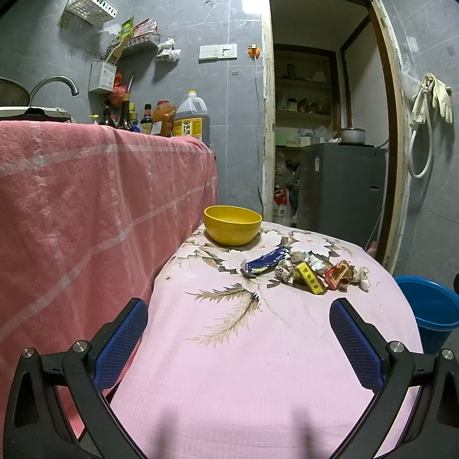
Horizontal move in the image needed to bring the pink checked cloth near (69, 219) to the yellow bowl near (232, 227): right.
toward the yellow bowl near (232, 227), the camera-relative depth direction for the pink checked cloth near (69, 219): farther
